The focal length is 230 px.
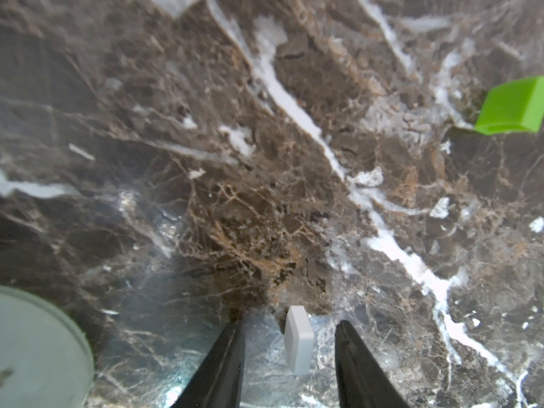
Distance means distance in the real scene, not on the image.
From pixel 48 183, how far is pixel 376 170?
0.374 feet

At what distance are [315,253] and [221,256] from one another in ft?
0.124

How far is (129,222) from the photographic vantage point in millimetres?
83

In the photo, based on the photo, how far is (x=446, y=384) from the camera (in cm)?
12.5

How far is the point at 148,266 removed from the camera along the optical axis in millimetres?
87

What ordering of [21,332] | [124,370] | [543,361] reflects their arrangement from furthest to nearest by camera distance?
[543,361]
[124,370]
[21,332]

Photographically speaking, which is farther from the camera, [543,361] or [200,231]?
[543,361]

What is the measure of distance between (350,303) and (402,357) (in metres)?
0.048

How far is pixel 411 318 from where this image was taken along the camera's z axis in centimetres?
11.0

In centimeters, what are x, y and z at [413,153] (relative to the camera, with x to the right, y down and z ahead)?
(5.9, -2.0, 9.1)

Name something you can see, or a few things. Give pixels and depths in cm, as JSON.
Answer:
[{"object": "small white cap", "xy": [297, 339], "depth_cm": 8.4}]

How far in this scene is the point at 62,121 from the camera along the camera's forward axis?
74 millimetres

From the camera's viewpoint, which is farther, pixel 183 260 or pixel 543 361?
pixel 543 361

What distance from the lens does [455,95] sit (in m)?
0.087

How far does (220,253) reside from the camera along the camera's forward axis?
0.089 m

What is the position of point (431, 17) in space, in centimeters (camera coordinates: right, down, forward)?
(5.9, -6.4, 8.0)

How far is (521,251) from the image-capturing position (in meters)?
0.111

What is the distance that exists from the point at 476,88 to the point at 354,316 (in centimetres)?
10.6
